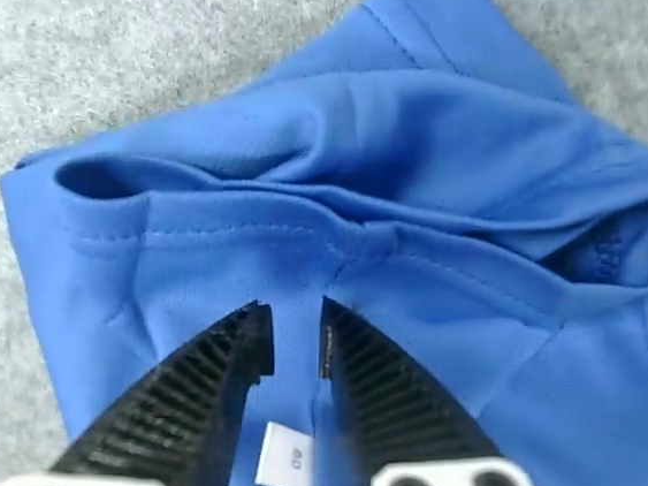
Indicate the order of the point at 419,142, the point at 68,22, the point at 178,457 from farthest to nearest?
1. the point at 68,22
2. the point at 419,142
3. the point at 178,457

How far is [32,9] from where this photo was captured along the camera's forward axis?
0.162 m

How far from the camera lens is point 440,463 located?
0.266 feet

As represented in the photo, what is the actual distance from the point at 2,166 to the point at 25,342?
0.206ft

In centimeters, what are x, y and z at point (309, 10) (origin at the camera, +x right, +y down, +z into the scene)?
(-0.4, -6.4, 14.5)

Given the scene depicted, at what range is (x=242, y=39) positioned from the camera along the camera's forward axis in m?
0.150

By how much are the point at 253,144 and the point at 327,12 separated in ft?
0.165

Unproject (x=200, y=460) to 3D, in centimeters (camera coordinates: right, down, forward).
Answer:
(-2.0, 3.5, 8.4)

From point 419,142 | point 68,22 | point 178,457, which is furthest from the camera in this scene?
point 68,22

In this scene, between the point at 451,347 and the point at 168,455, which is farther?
the point at 451,347

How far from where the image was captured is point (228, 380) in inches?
4.11

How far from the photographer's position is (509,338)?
136mm

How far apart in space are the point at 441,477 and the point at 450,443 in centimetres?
1.1

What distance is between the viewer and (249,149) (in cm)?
12.0

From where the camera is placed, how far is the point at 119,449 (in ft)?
0.276

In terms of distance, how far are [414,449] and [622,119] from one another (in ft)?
0.331

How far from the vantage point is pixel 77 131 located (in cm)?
16.6

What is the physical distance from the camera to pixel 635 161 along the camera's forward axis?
12.3 cm

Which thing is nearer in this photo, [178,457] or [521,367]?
[178,457]

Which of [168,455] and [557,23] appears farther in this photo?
[557,23]

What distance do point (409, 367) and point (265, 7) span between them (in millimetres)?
106

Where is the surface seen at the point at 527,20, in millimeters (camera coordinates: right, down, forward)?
(52, -57, 135)

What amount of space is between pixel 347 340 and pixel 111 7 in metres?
0.122
